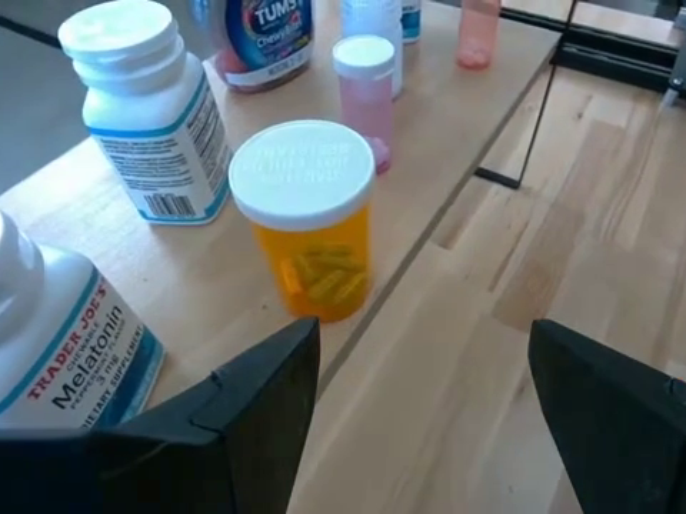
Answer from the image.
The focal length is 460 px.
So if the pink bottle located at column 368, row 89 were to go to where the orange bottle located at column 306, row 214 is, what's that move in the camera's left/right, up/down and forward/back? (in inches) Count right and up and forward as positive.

-0.5, -2.4, -2.7

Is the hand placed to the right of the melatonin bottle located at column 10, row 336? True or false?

true

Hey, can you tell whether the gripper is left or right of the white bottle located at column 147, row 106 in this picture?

right

